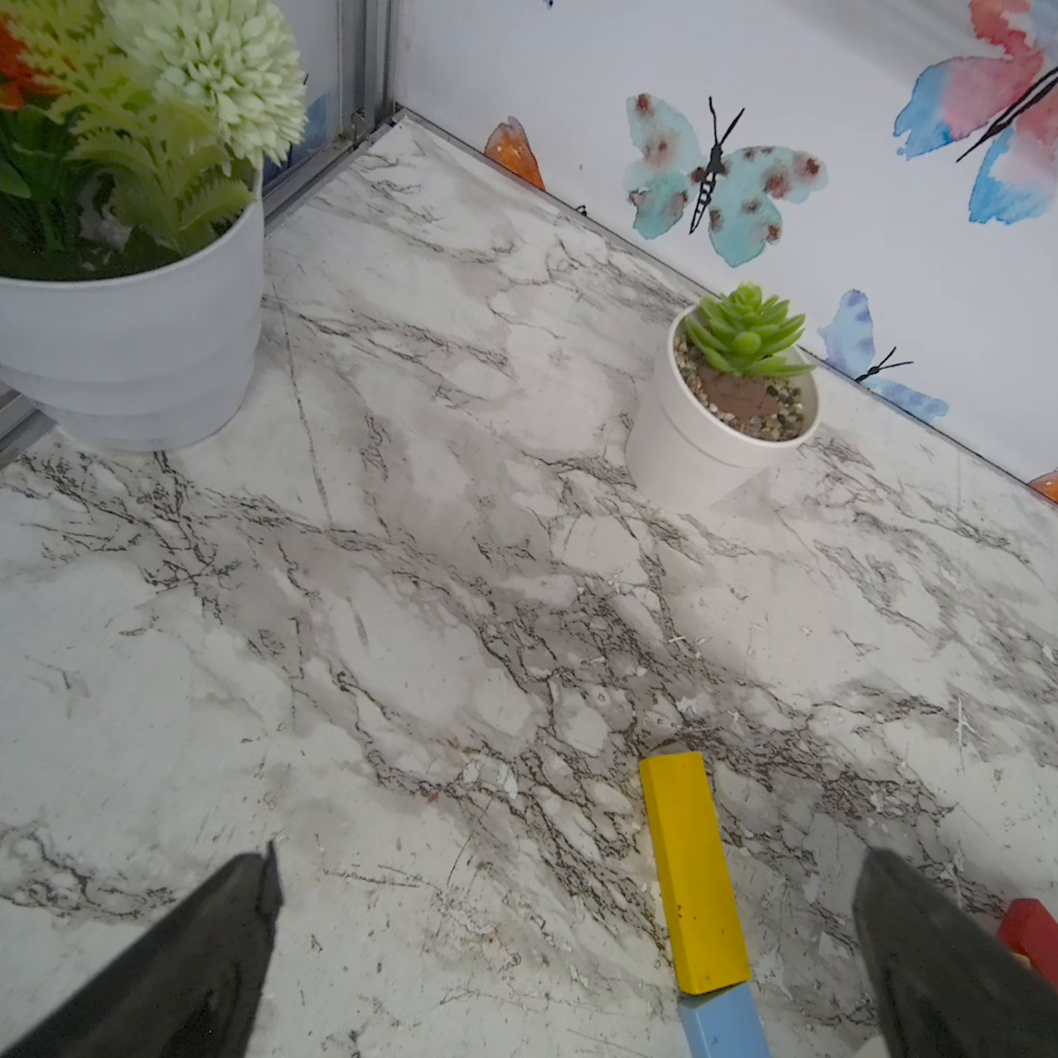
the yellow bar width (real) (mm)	32
